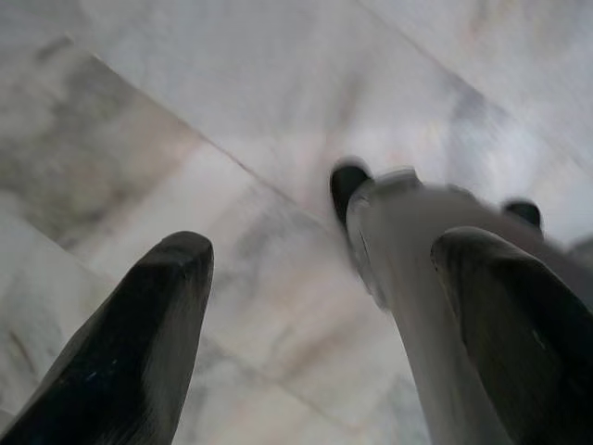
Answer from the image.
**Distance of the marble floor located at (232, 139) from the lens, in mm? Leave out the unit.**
630

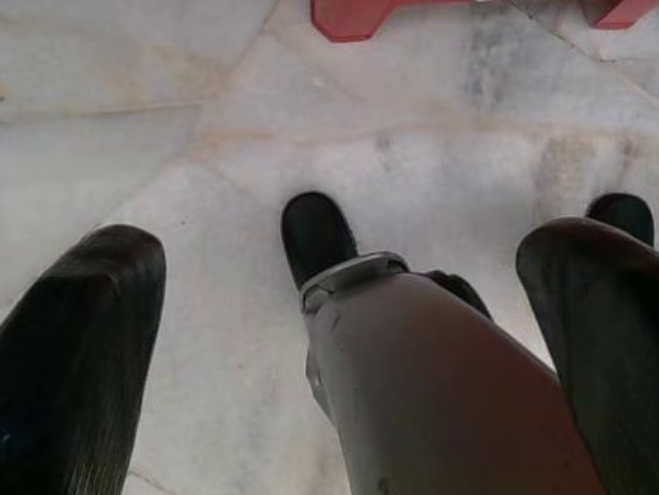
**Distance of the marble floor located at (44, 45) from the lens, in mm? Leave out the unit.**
610

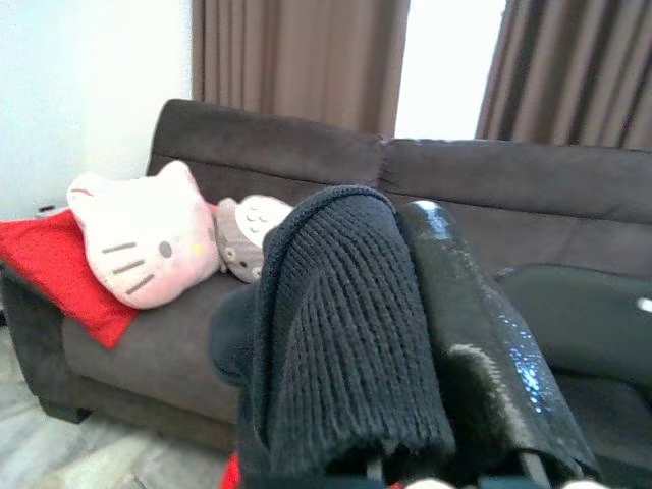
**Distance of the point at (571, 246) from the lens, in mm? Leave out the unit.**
1187

